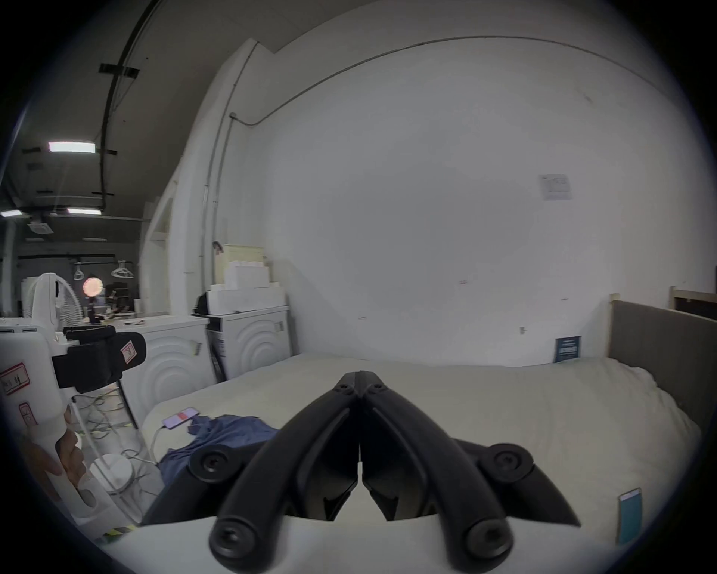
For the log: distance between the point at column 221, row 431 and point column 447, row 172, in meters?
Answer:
1.648
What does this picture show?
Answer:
It shows a wide-angle view past a black gripper toward a pale-covered bed beside a white wall, with white appliance-like units off to the left.
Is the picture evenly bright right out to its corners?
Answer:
No, the corners are black.
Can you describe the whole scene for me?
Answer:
A black two-fingered gripper reaches out over a bed with a pale cover and a grey headboard, set against a plain white wall. A crumpled dark blue cloth and a few small flat items lie on the bed. To the left are white appliance-like units with boxes on top, part of a white machine with a black attachment, and a larger room with ceiling lights.
